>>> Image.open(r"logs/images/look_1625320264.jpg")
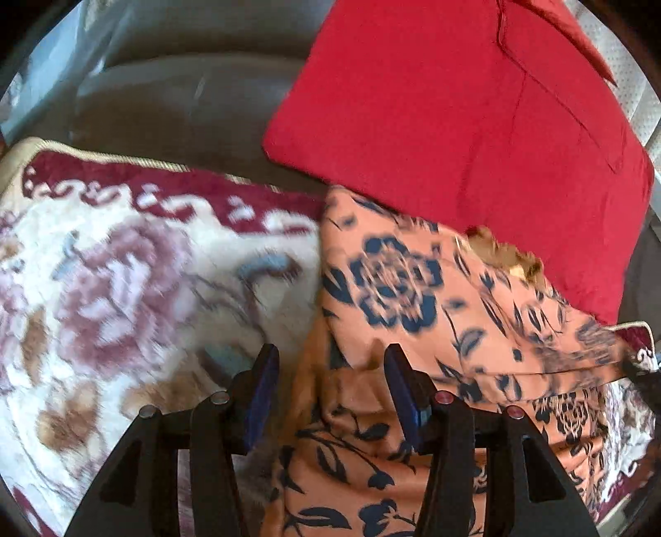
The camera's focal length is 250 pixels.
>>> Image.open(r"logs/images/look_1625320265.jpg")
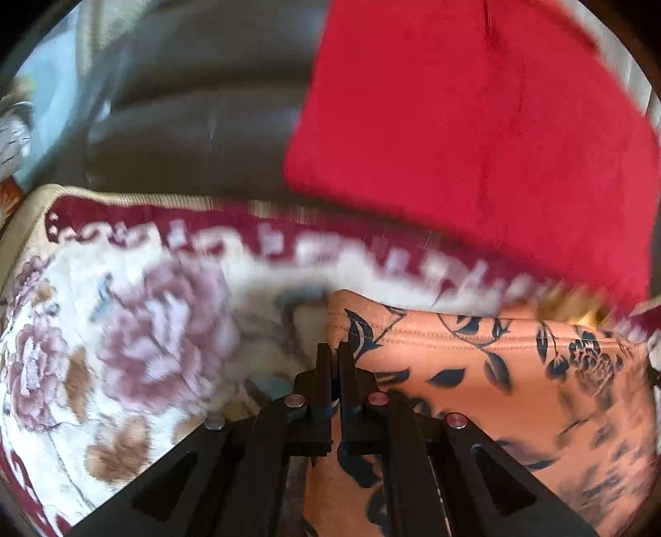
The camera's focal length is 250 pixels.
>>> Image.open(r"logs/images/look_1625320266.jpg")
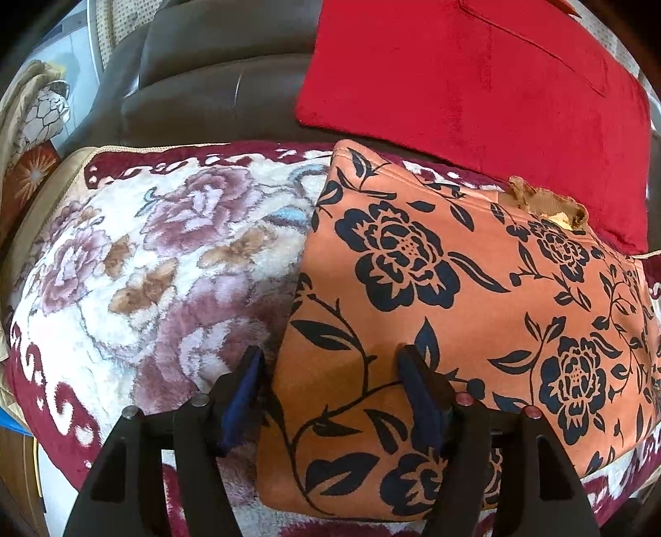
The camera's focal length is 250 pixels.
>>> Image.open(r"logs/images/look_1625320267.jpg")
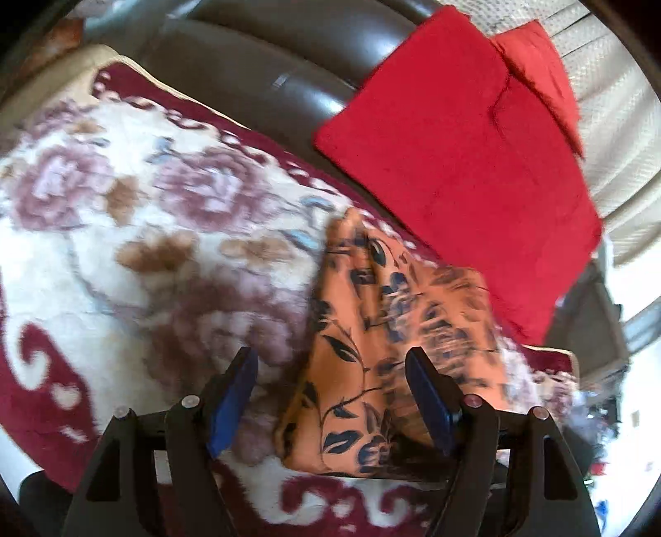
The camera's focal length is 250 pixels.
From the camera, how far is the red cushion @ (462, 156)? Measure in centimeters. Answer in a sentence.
That's 41.4 cm.

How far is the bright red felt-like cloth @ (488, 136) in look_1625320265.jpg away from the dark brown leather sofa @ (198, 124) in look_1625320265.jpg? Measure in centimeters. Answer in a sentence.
My estimate is 38.2 cm.

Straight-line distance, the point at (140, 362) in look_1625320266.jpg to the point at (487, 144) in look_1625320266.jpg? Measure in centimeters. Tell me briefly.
Best guess: 48.7 cm.

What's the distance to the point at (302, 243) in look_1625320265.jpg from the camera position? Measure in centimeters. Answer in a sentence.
That's 22.6 cm.

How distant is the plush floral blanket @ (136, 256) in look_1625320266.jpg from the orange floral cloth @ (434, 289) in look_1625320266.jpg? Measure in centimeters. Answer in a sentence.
My estimate is 24.5 cm.

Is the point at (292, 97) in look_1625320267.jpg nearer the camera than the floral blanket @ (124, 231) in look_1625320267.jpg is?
nope

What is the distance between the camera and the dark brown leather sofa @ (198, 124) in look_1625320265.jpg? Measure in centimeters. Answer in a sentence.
It's about 25.5 cm away.

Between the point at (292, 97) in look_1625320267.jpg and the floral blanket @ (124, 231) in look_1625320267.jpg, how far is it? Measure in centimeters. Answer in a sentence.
It's about 33.1 cm.

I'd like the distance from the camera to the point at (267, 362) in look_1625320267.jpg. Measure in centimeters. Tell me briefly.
18.1 cm.

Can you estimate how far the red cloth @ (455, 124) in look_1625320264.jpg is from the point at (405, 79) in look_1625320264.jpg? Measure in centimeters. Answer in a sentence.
The distance is about 9.1 cm.

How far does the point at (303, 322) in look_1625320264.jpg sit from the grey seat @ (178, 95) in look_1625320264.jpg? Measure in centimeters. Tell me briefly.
~35.5 cm

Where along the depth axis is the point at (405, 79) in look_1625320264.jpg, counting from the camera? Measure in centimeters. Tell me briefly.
Around 23.9 cm.

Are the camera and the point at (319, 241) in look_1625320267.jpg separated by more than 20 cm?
yep

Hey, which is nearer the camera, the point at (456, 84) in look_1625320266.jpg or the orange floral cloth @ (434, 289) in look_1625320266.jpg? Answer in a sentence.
The orange floral cloth @ (434, 289) in look_1625320266.jpg is closest.

